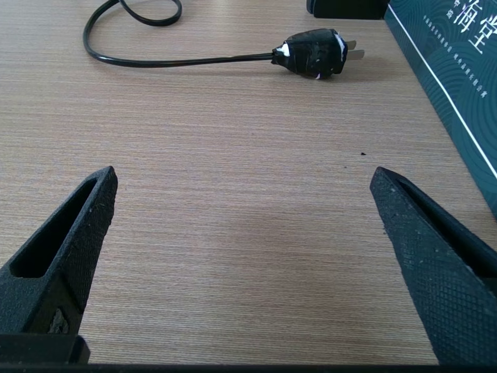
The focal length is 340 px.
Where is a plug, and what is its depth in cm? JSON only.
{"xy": [312, 53], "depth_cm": 21.5}
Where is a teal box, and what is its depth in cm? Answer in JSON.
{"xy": [473, 42], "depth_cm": 18.3}
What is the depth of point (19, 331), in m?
0.060
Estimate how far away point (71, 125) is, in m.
0.202
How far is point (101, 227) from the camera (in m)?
0.103
